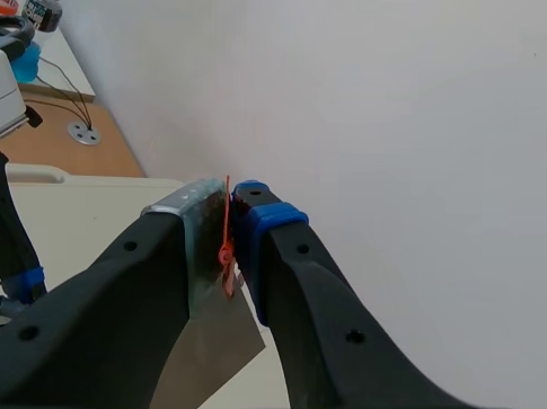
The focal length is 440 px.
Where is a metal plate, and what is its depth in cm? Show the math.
Location: (89, 138)
Edges: (68, 125), (99, 141)
Size in the image = √((99 − 68)² + (141 − 125)²) = 35 px
Physical size ≈ 7.2 cm
Depth = focal length × physical size ÷ size in the image = 440 × 7.2 ÷ 35 = 90.5 cm
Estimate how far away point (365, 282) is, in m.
0.676
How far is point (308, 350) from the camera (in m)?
0.070
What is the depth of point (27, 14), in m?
0.877
